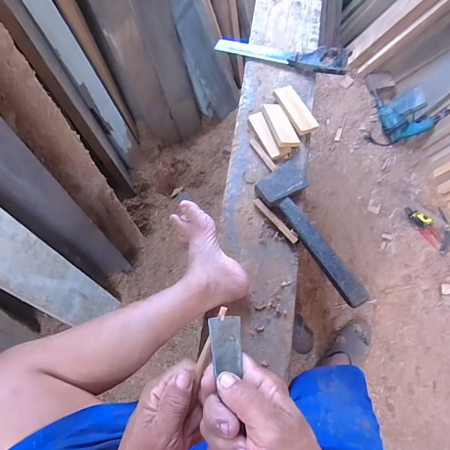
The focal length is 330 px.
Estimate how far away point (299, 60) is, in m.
0.858
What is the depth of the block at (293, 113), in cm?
79.9
